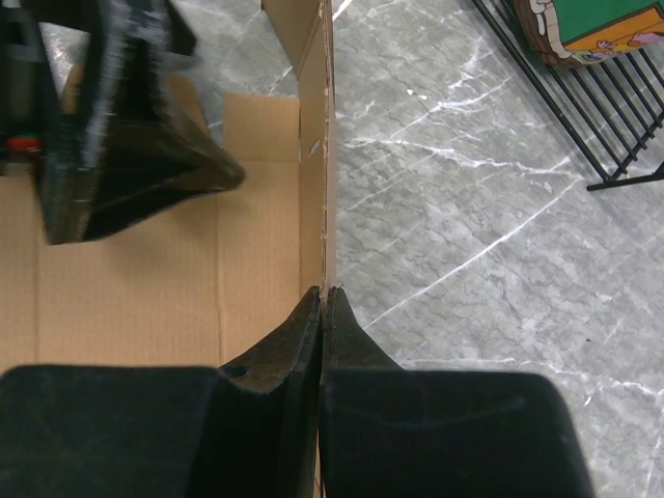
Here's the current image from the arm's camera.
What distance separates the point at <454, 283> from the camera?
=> The point at <454, 283> sits about 29.0 centimetres away.
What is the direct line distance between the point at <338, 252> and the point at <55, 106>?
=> Close to 17.4 centimetres.
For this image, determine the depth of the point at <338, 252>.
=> Roughly 26.6 centimetres.
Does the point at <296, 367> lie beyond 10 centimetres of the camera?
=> Nope
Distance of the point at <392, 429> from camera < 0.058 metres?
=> Yep
